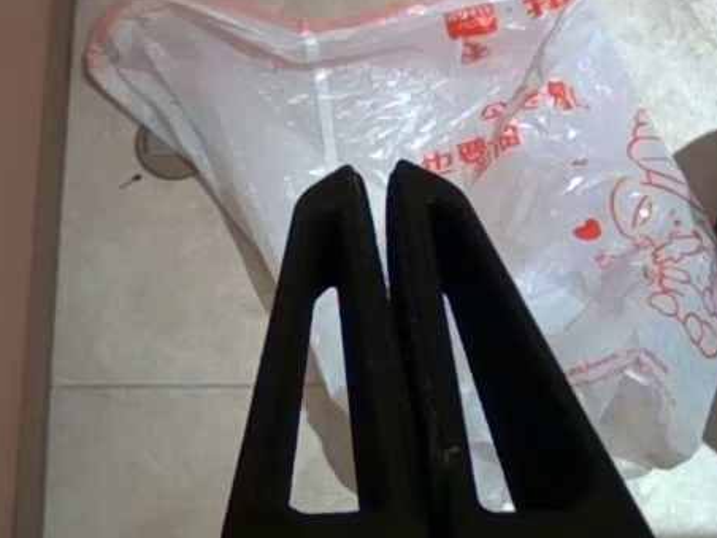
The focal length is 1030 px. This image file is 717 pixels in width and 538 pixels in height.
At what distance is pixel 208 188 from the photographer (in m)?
0.74

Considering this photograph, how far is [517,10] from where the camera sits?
2.479 ft

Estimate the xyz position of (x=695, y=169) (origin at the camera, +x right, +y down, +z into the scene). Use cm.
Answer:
(25.5, -7.8, 80.7)

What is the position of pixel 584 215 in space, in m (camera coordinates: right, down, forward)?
(0.136, -0.034, 0.639)

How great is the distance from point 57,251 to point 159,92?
136 mm

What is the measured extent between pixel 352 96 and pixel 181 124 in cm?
12.7

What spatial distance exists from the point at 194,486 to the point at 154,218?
0.19 metres

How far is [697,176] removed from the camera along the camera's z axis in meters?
0.80

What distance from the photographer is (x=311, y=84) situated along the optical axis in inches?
29.79

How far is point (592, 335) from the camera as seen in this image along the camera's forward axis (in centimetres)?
54.4

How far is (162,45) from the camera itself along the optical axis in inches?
29.07

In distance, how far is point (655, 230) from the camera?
2.020 feet

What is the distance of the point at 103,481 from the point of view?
65.3cm

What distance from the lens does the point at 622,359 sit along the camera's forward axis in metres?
0.53

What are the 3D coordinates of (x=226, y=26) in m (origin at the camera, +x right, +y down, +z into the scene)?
(-0.098, -0.178, 0.745)

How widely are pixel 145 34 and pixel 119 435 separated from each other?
288mm
